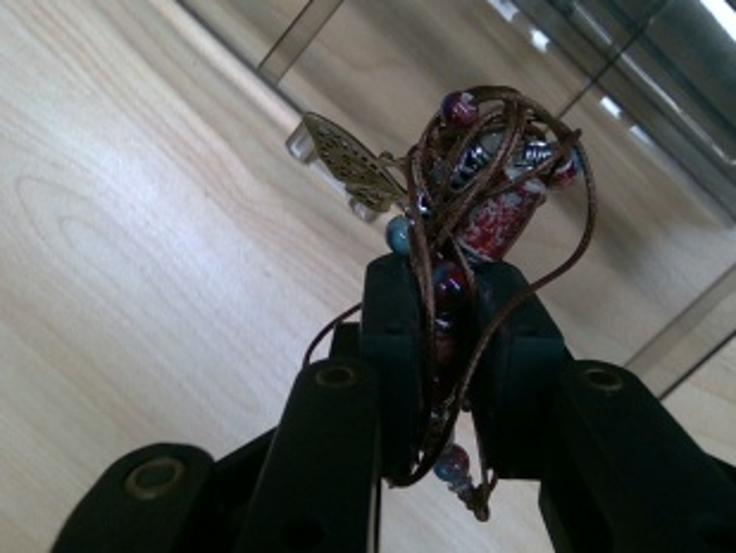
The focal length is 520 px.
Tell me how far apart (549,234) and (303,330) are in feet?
0.325

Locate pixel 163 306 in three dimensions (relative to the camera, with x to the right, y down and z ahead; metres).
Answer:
(-0.078, 0.011, 0.202)

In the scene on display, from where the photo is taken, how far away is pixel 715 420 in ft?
0.628

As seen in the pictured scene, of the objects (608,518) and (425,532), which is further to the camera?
(425,532)

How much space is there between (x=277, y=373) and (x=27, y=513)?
4.66 inches

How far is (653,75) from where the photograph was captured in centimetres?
18.1

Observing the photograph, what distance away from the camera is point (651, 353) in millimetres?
191

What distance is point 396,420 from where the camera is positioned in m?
0.080

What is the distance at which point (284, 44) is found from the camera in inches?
7.48

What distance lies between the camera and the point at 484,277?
0.094 m

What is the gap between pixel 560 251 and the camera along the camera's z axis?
7.47 inches

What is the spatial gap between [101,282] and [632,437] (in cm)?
19.6

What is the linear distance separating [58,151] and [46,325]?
0.067 metres

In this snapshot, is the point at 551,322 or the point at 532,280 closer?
the point at 551,322

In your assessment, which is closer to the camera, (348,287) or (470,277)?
(470,277)

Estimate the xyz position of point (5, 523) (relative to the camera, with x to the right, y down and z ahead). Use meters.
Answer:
(-0.146, 0.100, 0.216)

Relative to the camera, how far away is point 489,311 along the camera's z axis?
0.282 ft

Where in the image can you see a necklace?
(487, 191)
